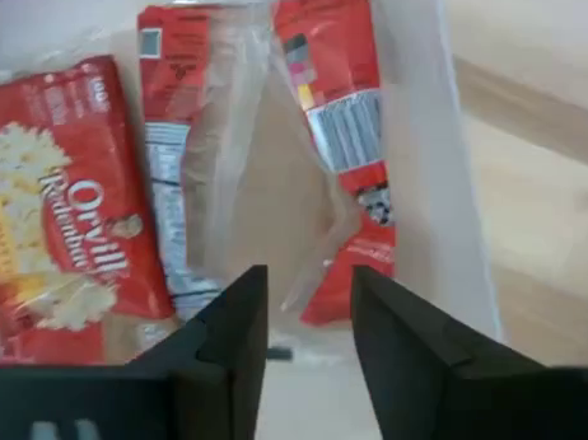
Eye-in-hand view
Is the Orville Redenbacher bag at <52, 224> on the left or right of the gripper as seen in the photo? left
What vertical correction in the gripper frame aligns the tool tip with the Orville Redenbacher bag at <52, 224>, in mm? down by 22
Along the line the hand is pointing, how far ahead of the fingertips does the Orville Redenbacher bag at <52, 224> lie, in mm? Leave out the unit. 94
